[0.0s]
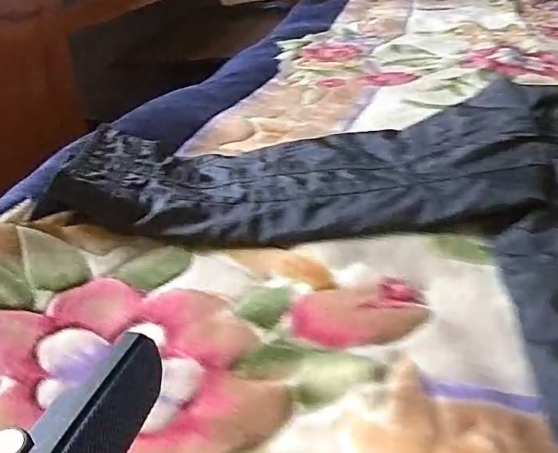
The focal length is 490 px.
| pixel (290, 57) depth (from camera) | 31 in. |
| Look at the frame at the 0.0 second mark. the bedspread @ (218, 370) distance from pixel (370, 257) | 5 in. |
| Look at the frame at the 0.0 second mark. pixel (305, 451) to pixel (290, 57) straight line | 28 in. |
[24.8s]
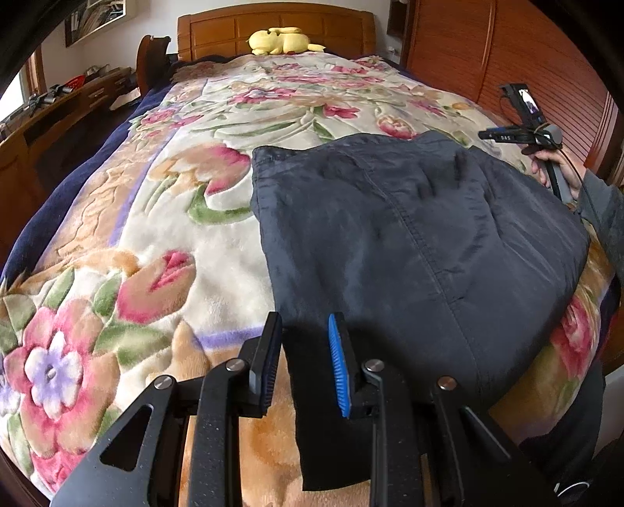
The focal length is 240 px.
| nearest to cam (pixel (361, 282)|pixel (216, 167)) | Pixel (361, 282). |
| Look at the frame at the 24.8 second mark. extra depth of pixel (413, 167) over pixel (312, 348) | 4 in. |
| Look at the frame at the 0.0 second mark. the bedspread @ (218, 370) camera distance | 10 in. |
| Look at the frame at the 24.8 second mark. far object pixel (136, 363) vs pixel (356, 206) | Pixel (356, 206). |
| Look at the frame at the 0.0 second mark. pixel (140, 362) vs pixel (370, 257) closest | Pixel (140, 362). |
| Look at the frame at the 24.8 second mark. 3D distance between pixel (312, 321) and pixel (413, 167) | 8 in. |
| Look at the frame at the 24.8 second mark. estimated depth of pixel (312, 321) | 5 in. |
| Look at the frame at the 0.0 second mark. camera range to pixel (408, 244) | 13 in. |
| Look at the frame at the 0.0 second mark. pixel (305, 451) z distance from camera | 8 in. |
